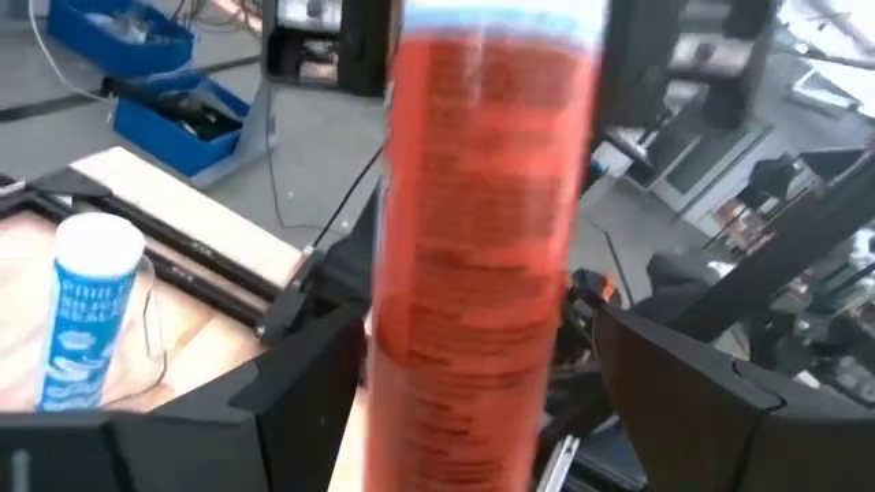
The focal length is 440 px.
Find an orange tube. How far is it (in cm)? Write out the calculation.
Position in the image: (487, 246)
Edges: (378, 236), (566, 253)
Size in pixels = sqrt((566 - 378)**2 + (253 - 236)**2) = 189 px
Physical size ~ 4.2 cm
Distance from the camera = focal length * physical size / size in pixels = 440 * 4.2 / 189 = 9.8 cm
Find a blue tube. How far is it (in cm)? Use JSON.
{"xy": [84, 321], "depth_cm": 31.1}
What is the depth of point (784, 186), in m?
3.768
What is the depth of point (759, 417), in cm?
5.8
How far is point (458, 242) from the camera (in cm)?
9.0
